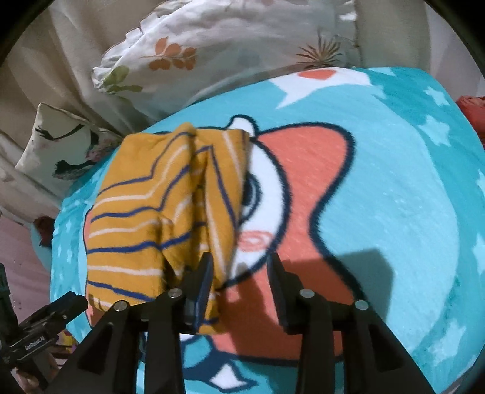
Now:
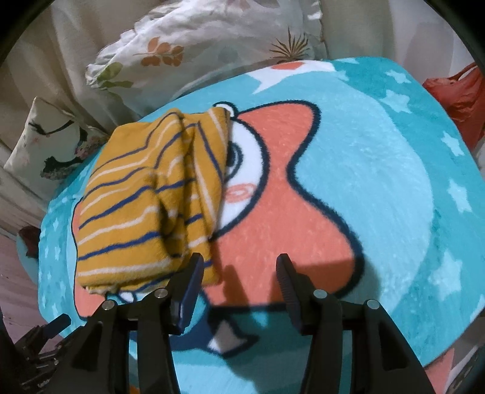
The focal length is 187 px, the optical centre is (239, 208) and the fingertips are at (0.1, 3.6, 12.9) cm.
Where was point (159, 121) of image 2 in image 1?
[169, 141]
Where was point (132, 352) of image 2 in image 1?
[140, 371]
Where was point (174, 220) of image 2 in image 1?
[180, 278]
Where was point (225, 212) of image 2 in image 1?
[237, 260]
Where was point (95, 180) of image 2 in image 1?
[102, 203]
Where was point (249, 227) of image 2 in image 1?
[261, 282]
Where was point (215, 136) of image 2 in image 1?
[229, 170]
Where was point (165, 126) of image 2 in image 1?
[172, 153]
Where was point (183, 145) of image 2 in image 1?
[192, 180]
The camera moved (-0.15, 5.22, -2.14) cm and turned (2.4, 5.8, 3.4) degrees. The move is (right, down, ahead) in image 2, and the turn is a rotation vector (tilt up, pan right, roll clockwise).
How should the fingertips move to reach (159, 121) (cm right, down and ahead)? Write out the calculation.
Match in image 1: (169, 141)
Lens distortion: too large to triangulate
Estimated depth ≈ 20.1 cm
Right of the camera ≈ -10.0 cm
Down from the camera ≈ -11.1 cm
Offset = (right, down, depth) − fingertips = (-10.0, -11.1, 20.1) − (0.1, 3.6, 12.9) = (-10.1, -14.7, 7.2) cm
Would the fingertips close on that exact spot? no
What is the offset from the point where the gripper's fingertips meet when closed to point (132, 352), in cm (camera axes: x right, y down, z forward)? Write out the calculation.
Match in image 1: (140, 371)
Lens distortion: too large to triangulate
Estimated depth ≈ 15.0 cm
Right of the camera ≈ -13.2 cm
Down from the camera ≈ 17.7 cm
Offset = (right, down, depth) − fingertips = (-13.2, 17.7, 15.0) − (0.1, 3.6, 12.9) = (-13.3, 14.1, 2.1) cm
Would the fingertips close on that exact spot? no
